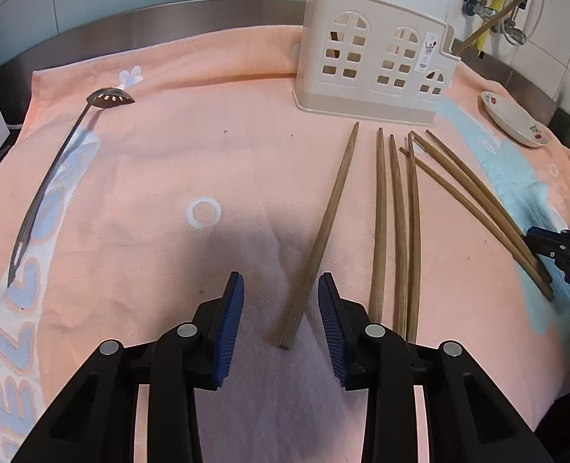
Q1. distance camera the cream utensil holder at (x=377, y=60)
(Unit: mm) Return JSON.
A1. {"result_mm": 219}

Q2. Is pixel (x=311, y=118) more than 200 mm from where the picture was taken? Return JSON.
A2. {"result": true}

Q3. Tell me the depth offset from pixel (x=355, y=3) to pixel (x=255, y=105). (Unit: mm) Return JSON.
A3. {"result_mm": 98}

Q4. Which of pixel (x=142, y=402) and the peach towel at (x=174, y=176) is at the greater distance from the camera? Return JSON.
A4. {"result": "peach towel at (x=174, y=176)"}

